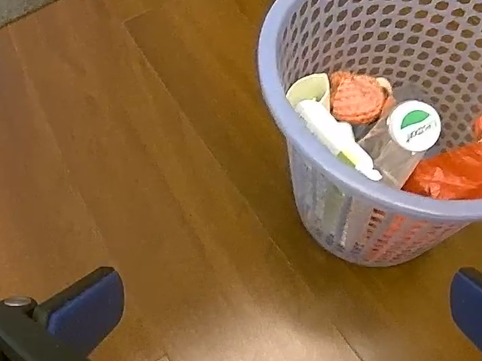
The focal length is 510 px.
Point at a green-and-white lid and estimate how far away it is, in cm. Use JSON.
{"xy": [415, 127], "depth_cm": 33.6}
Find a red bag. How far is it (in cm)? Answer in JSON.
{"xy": [474, 170], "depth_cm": 37.6}
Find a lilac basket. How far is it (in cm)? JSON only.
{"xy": [429, 25], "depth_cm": 43.5}
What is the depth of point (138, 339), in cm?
43.4
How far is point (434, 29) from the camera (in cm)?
43.7
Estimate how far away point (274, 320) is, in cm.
45.3
